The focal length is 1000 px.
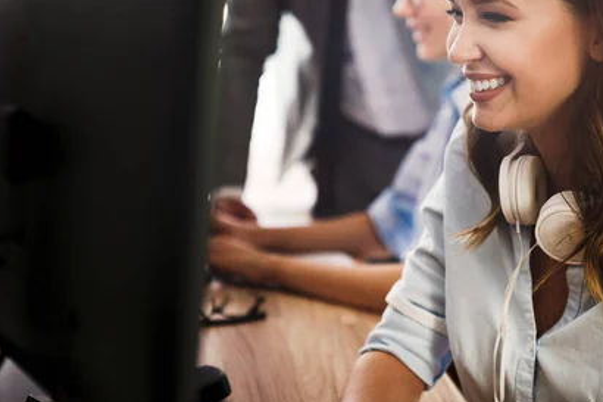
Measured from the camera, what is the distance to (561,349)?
1048 millimetres

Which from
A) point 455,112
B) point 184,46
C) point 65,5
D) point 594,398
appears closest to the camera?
point 184,46

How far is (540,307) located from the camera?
43.1 inches

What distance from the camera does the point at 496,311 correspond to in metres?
1.12

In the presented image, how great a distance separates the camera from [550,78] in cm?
102

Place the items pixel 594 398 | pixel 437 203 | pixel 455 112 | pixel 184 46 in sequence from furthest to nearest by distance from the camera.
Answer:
pixel 455 112 → pixel 437 203 → pixel 594 398 → pixel 184 46

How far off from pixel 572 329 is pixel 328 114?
1426 millimetres

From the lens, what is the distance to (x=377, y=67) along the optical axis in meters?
2.32

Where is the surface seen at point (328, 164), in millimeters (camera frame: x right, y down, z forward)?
(66, -89, 2438)

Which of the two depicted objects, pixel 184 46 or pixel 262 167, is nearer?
pixel 184 46

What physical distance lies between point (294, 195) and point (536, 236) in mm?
1703

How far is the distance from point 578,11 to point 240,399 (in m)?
0.57

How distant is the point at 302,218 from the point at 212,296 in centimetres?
84

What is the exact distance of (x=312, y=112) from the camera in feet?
7.95

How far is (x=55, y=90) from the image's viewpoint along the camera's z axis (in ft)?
2.57

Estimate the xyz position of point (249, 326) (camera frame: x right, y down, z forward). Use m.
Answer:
(-0.07, 0.18, 1.43)

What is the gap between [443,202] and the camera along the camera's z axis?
3.95 ft

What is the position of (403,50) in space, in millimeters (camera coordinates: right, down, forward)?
(234, -343, 2288)

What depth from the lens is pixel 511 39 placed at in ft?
3.30

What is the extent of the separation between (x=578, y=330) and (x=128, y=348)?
0.53m

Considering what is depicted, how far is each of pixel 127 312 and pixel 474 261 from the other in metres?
0.55

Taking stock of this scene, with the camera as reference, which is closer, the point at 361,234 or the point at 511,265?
the point at 511,265
